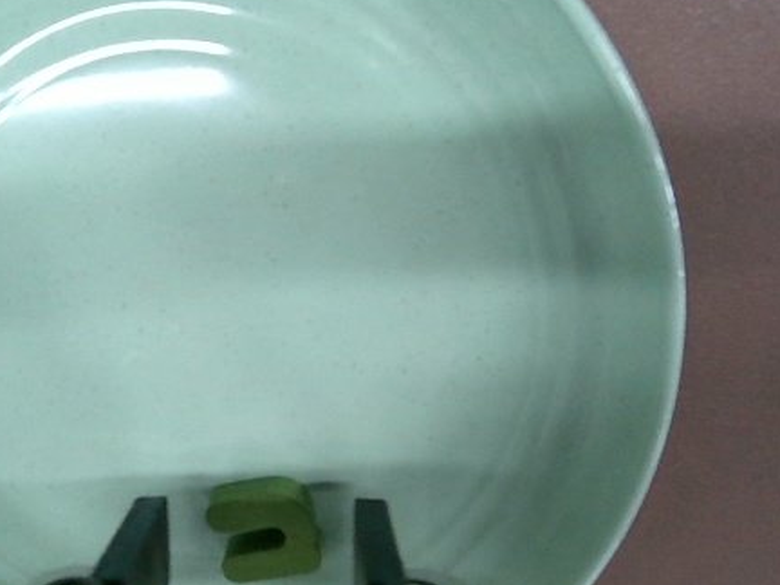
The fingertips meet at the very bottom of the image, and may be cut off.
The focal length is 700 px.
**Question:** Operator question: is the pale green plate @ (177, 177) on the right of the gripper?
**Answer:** no

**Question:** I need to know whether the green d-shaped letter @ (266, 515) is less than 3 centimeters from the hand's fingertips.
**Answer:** yes

